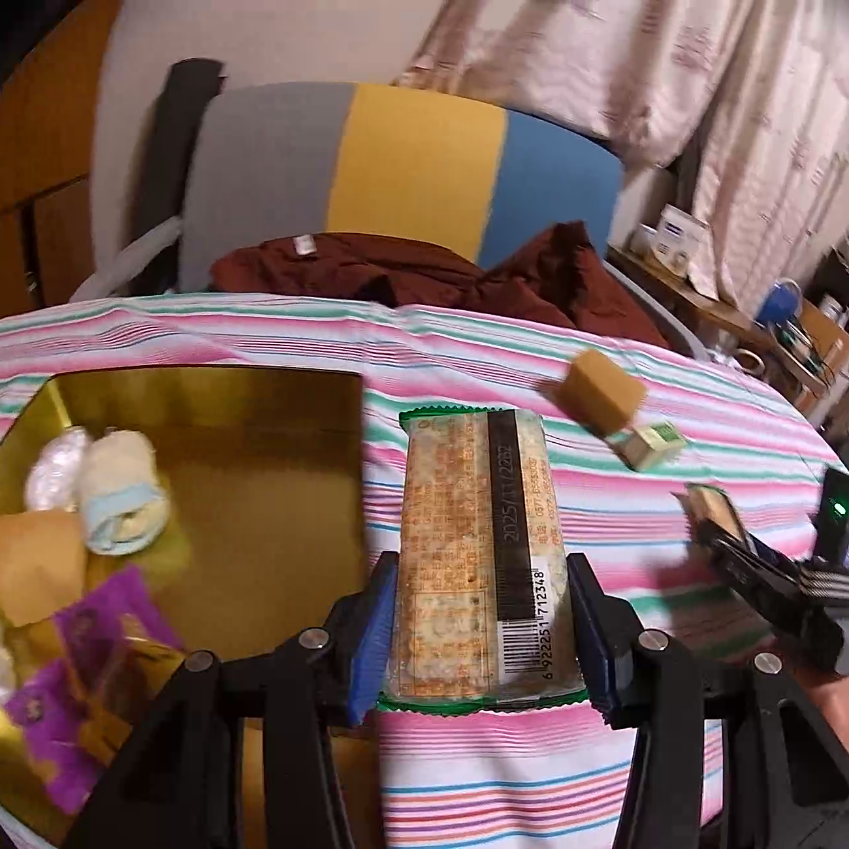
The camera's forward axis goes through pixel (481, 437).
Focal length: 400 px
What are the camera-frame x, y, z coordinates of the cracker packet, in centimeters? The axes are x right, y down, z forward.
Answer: (-0.1, 2.7, 10.9)
